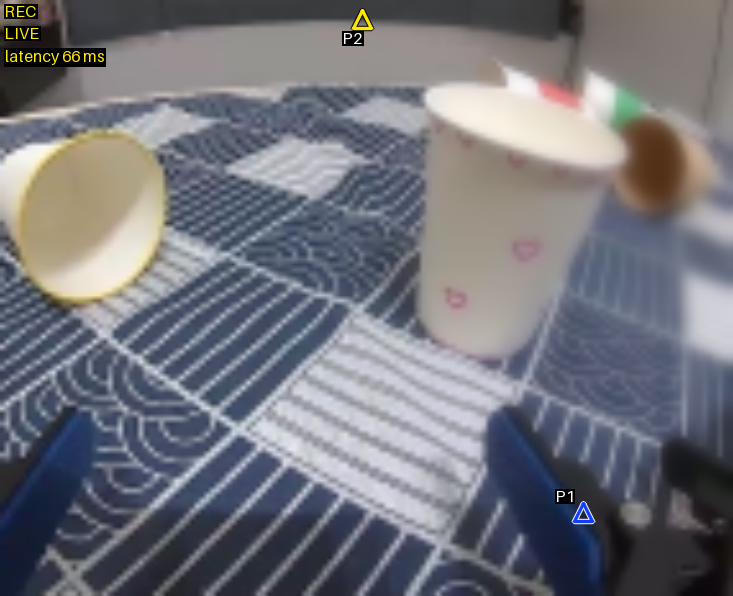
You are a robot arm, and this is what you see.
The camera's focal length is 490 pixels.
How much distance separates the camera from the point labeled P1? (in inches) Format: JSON {"answer_in": 3.0}
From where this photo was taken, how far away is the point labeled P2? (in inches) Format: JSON {"answer_in": 36.7}
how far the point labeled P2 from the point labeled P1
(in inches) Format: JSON {"answer_in": 42.1}
